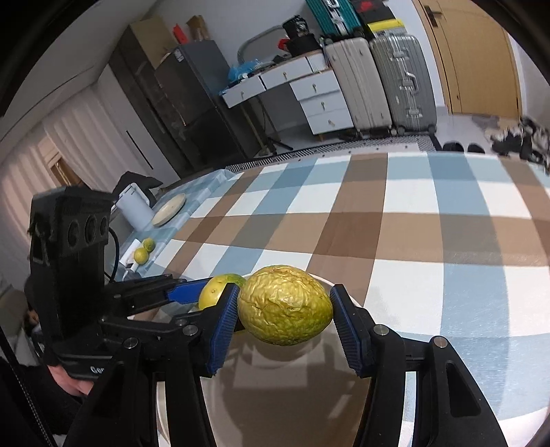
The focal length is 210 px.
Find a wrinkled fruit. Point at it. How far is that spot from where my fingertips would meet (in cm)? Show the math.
Where the fingertips would meet: at (286, 295), depth ≈ 12.9 cm
Wrinkled fruit: at (285, 308), depth ≈ 9.2 cm
Ahead = object depth - fingertip depth = 9.2 - 12.9 = -3.7 cm
Right of the fingertips ≈ -0.1 cm
Down from the fingertips ≈ -0.5 cm
Straight-line distance = √(ahead² + right² + down²) = √((-3.7)² + (-0.1)² + (-0.5)²) = 3.7 cm
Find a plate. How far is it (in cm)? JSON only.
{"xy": [171, 208], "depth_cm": 79.5}
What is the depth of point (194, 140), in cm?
202.2
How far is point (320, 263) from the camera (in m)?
0.20
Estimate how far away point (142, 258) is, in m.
0.58
